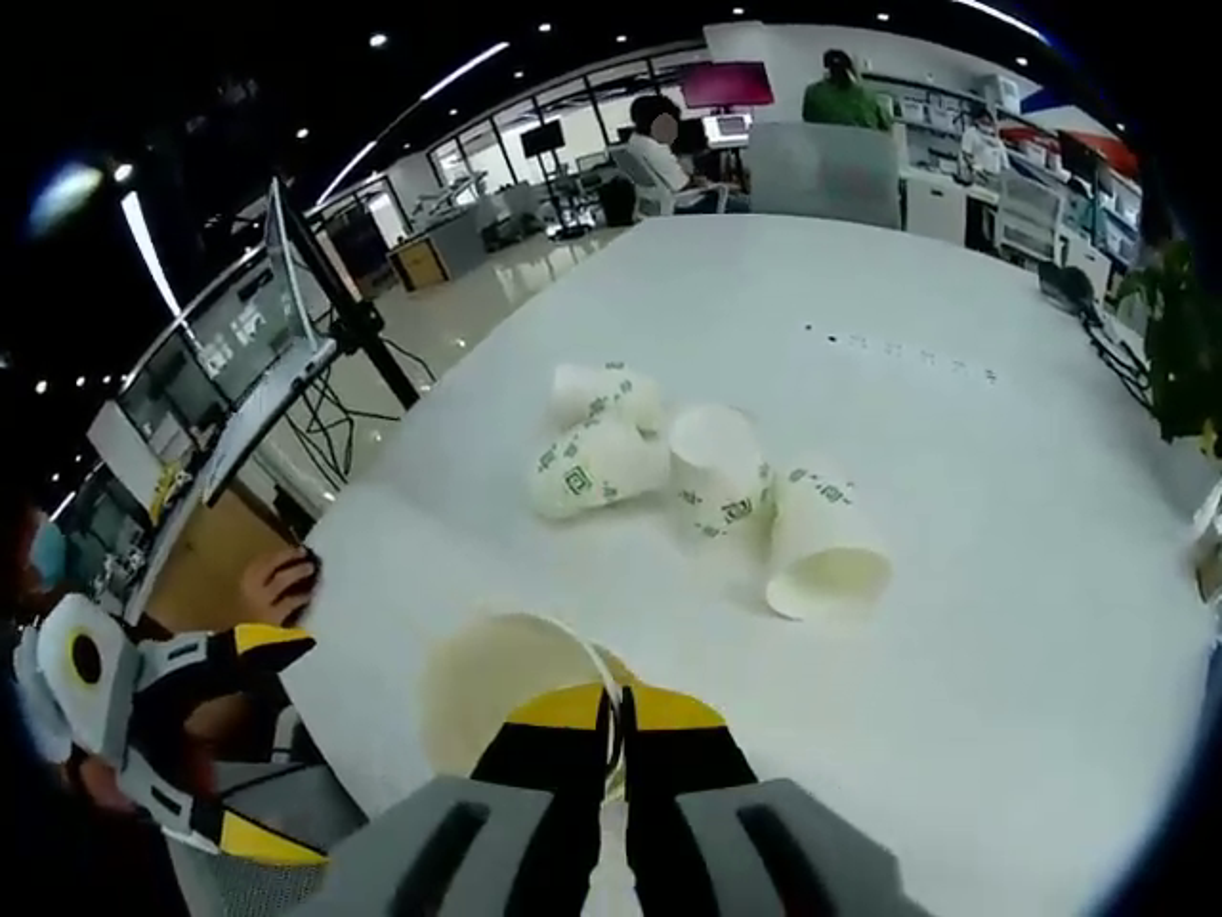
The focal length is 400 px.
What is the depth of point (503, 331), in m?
0.600
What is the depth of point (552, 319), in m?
0.571
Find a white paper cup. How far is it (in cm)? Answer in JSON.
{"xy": [587, 392], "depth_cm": 31.9}
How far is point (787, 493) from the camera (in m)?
0.213
